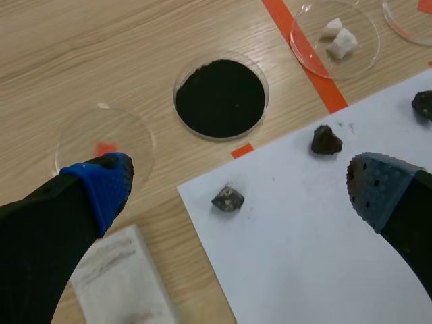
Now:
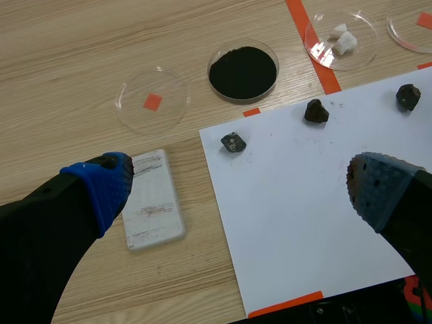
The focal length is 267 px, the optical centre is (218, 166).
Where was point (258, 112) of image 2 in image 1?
[251, 149]
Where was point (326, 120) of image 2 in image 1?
[339, 150]
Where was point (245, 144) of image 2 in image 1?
[242, 197]
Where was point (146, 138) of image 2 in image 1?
hidden
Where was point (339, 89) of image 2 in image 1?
[345, 104]
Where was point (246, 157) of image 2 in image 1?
[246, 215]
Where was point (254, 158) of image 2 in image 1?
[258, 215]
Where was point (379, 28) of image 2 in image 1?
[376, 18]
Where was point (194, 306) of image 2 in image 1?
out of view
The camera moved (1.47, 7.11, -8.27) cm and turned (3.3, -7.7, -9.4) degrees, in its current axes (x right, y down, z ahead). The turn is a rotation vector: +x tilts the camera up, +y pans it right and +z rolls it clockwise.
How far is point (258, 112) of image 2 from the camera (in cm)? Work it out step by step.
Match in image 1: (251, 149)
Lens distortion: small
Without the rotation = (251, 149) rotated by (-3.3, 7.7, 9.4) degrees = (289, 173)
Shift in y = 173 - 112 = 61 px
Pixels from centre = 173 - 166 = 7 px
Depth = (focal length * move down - pixels from centre * move ahead) / shift = (267 * 7.11 - 7 * (-8.27)) / 61 = (1898.37 - (-57.89)) / 61 = 1956.26 / 61 = 32.1 cm
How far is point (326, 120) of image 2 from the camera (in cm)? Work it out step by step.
Match in image 1: (339, 150)
Lens distortion: small
Without the rotation = (339, 150) rotated by (-3.3, 7.7, 9.4) degrees = (385, 189)
Shift in y = 189 - 120 = 69 px
Pixels from centre = 189 - 166 = 23 px
Depth = (focal length * move down - pixels from centre * move ahead) / shift = (267 * 7.11 - 23 * (-8.27)) / 69 = (1898.37 - (-190.21)) / 69 = 2088.58 / 69 = 30.3 cm
